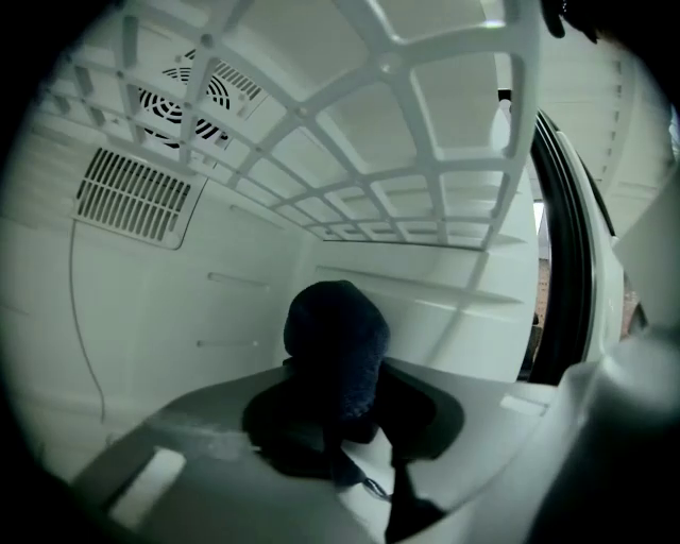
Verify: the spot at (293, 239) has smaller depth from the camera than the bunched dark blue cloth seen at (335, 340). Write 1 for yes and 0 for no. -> 0
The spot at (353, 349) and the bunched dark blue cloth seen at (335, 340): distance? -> Roughly 0.011 meters in a straight line.
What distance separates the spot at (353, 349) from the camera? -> Around 0.084 meters.
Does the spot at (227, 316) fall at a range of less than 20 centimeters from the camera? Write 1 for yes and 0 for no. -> 1
